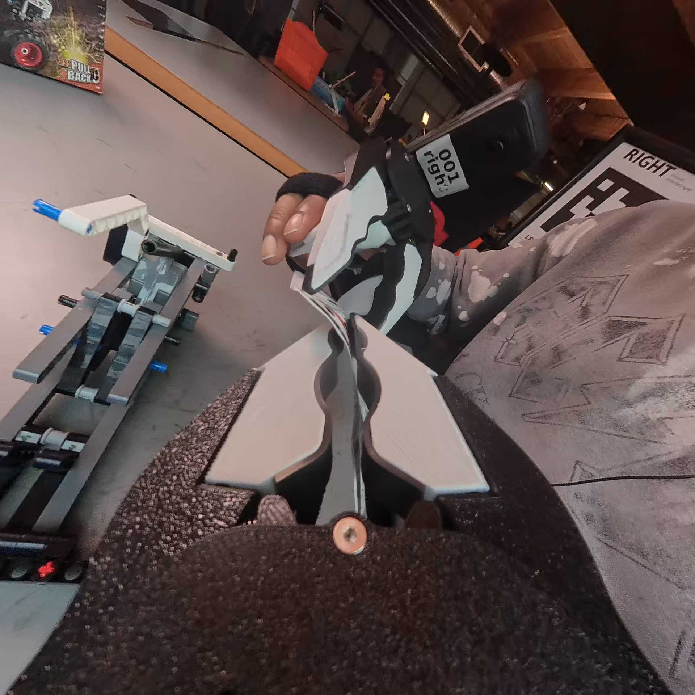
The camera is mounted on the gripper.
A string stretched from the surface at (518,213) to the surface at (144,434) would measure 4.3 meters.
The distance from the camera to the surface at (518,213) is 3.5 meters.
distance from the surface at (359,128) to the surface at (300,5) is roughly 1.9 meters
From the viewpoint of this photo, the surface at (359,128) is 3.0 meters away.
From the look of it, the surface at (340,110) is 2.6 meters from the camera.
The camera sees the surface at (394,43) at a depth of 4.2 meters.
The surface at (300,5) has a depth from the camera of 3.4 meters.
Ranking the surface at (675,227) and the surface at (144,434) by depth, the farther comes out as the surface at (675,227).
